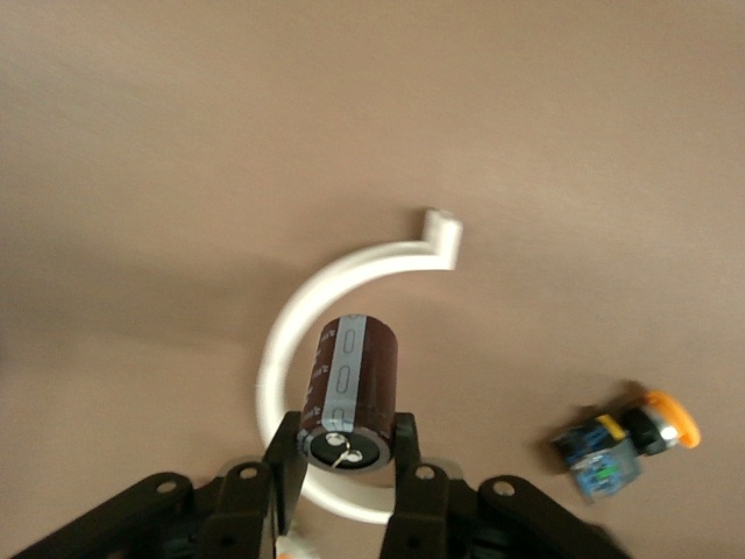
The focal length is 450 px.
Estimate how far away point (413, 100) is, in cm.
22.4
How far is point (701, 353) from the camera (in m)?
0.293
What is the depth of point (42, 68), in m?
0.197
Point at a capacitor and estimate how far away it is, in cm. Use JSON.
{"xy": [345, 436], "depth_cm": 13.2}
